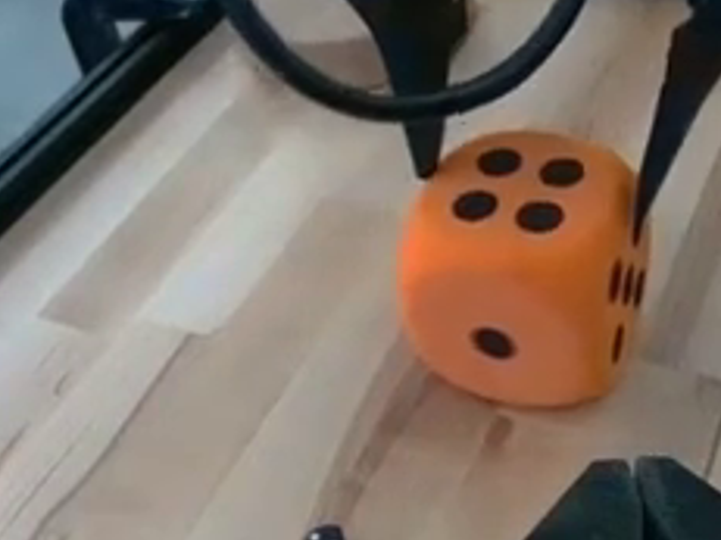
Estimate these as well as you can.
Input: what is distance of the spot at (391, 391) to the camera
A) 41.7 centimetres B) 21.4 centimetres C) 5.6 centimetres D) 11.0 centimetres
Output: A)
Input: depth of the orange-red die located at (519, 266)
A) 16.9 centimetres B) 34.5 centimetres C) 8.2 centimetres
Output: B)
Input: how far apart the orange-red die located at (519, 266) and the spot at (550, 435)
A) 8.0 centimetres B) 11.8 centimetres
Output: A)
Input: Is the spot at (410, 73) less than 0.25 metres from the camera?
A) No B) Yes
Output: A)
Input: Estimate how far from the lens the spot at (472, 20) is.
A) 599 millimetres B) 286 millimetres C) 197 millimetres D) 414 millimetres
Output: A)
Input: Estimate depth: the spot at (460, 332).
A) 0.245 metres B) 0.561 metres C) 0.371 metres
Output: C)
